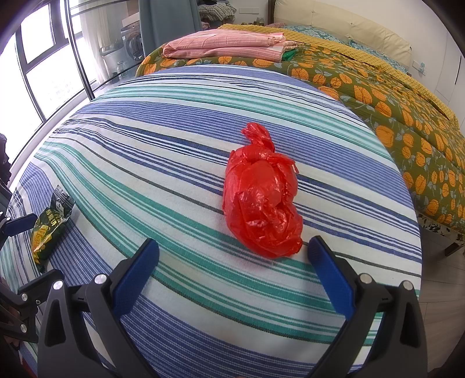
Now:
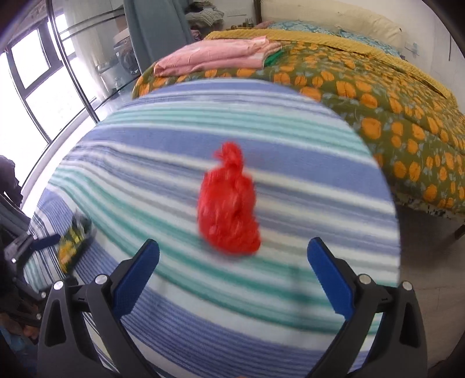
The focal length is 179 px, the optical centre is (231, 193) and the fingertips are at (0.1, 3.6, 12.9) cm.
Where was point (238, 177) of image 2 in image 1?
[277, 158]
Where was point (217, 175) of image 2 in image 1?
[250, 153]
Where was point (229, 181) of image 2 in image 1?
[268, 161]
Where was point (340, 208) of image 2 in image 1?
[371, 209]
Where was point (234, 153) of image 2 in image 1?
[264, 134]
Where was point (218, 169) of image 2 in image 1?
[249, 148]
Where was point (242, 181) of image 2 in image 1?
[283, 163]
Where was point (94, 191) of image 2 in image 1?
[83, 167]
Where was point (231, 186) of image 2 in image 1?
[271, 167]
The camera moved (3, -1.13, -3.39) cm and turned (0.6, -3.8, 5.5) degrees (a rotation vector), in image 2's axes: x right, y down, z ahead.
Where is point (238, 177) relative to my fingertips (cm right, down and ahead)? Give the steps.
In image 1: (277, 158)
Lens distortion: small
Corrected for the turn = (277, 158) rotated by (-0.6, 3.8, -5.5) degrees = (286, 154)
Disparity in x = 286 - 238 = 48 px
Pixels from centre = 286 - 231 = 55 px
Depth = (focal length · move right - pixels from centre · move ahead) / disparity = (179 · 3 - 55 · (-3.39)) / 48 = (537 - (-186.45)) / 48 = 723.45 / 48 = 15.1 cm
Right of the camera = (x - centre x) · depth / focal length = (238 - 231) · 15.1 / 179 = 0.6 cm
Down from the camera = (y - centre y) · depth / focal length = (177 - 193) · 15.1 / 179 = -1.3 cm
Offset = (right, down, depth) - fingertips = (0.6, -1.3, 15.1) - (0.1, 3.6, 12.9) = (0.5, -4.9, 2.2) cm
Between the fingers? no
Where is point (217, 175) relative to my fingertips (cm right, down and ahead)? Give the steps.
In image 1: (250, 153)
Lens distortion: small
Corrected for the turn = (250, 153) rotated by (-0.6, 3.8, -5.5) degrees = (258, 152)
Disparity in x = 258 - 217 = 41 px
Pixels from centre = 258 - 231 = 27 px
Depth = (focal length · move right - pixels from centre · move ahead) / disparity = (179 · 3 - 27 · (-3.39)) / 41 = (537 - (-91.53)) / 41 = 628.53 / 41 = 15.3 cm
Right of the camera = (x - centre x) · depth / focal length = (217 - 231) · 15.3 / 179 = -1.2 cm
Down from the camera = (y - centre y) · depth / focal length = (175 - 193) · 15.3 / 179 = -1.5 cm
Offset = (right, down, depth) - fingertips = (-1.2, -1.5, 15.3) - (0.1, 3.6, 12.9) = (-1.3, -5.1, 2.4) cm
Between the fingers? no
